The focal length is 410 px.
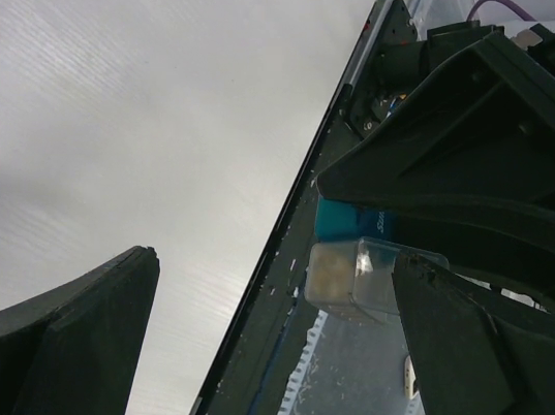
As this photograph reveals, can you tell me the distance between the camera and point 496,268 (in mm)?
164

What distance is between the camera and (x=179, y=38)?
314mm

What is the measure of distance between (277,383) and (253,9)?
1.247 ft

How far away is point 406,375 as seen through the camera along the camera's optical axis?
68.0 cm

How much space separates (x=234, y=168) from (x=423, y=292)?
10.68 inches

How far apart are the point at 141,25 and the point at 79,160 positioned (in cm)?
10.8

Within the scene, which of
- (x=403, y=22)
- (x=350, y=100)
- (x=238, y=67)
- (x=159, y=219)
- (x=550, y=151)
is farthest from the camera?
(x=403, y=22)

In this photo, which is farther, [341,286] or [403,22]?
[403,22]

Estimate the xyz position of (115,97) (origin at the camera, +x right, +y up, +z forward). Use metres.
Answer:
(-0.114, 0.077, 0.284)

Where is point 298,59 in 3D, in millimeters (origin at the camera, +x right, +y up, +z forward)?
(21, 152, 413)

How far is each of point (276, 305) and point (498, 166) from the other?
0.330 meters

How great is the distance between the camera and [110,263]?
12.2 centimetres

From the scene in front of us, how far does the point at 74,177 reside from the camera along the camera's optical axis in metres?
0.271

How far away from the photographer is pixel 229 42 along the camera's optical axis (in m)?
0.350

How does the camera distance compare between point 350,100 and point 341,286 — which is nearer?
point 341,286

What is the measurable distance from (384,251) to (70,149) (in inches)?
8.43

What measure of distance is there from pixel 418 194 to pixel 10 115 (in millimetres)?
236

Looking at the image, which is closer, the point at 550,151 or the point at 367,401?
the point at 550,151

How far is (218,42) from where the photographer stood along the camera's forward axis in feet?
1.118

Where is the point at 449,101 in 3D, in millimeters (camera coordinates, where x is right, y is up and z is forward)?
(65, 40, 152)

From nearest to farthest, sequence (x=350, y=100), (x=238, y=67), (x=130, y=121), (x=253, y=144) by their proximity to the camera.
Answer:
1. (x=130, y=121)
2. (x=238, y=67)
3. (x=253, y=144)
4. (x=350, y=100)

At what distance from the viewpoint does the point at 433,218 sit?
14.1cm

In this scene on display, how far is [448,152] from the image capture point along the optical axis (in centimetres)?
14.4
